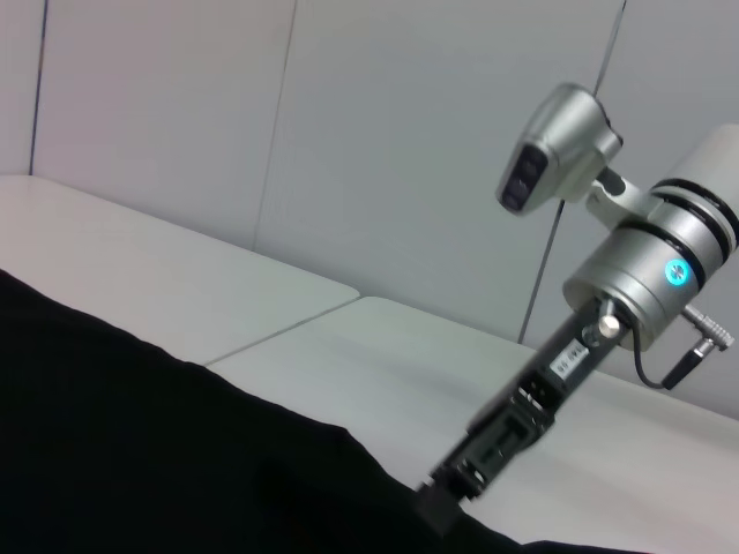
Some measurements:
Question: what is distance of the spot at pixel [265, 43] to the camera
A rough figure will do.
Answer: 0.92 m.

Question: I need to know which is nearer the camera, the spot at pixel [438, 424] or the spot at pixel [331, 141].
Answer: The spot at pixel [438, 424].

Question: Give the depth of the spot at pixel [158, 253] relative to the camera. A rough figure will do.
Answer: 0.87 m.

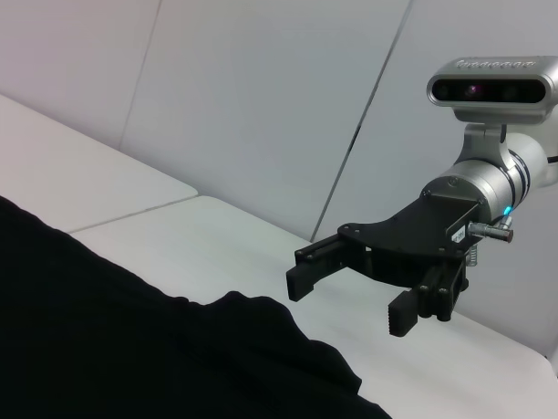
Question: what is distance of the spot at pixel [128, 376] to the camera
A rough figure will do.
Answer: 0.42 m.

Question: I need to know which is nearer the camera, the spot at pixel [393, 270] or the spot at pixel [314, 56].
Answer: The spot at pixel [393, 270].

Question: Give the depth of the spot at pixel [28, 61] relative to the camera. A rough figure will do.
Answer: 1.02 m.

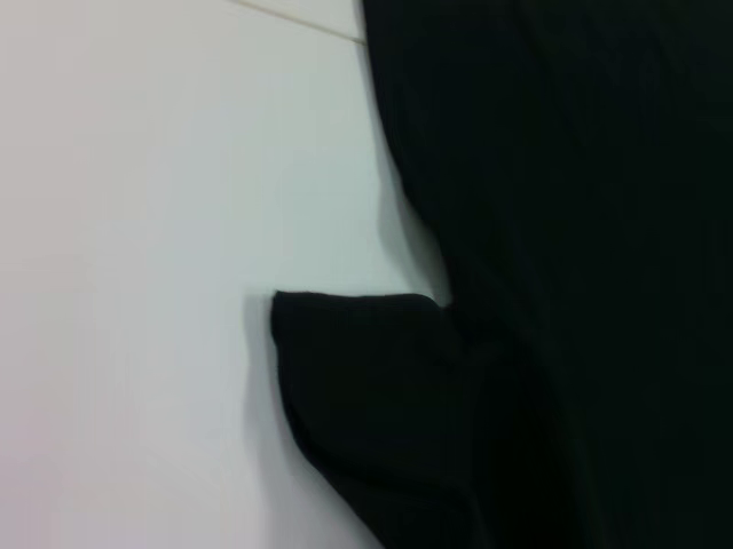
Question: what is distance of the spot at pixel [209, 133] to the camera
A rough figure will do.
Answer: 0.28 m.

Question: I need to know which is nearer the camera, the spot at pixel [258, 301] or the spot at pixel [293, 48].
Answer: The spot at pixel [258, 301].

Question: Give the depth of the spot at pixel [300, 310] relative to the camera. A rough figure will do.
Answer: 0.26 m.

